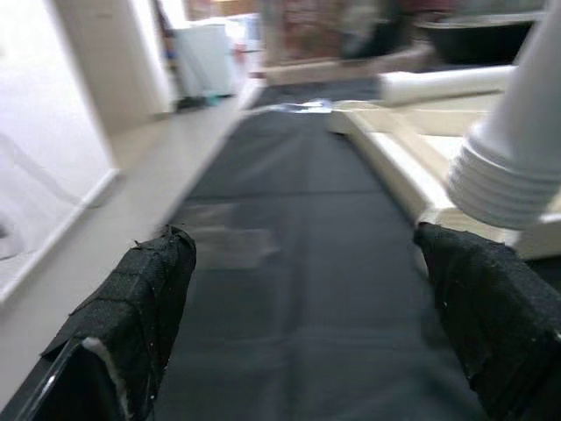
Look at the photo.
Depth of pixel <465, 35> from the viewer? -> 816 millimetres
Depth of pixel <137, 272> from the viewer? -> 75 millimetres
Depth of pixel <292, 150> from the viewer? -> 534 millimetres
Depth of pixel <127, 337> from the viewer? -> 64 millimetres
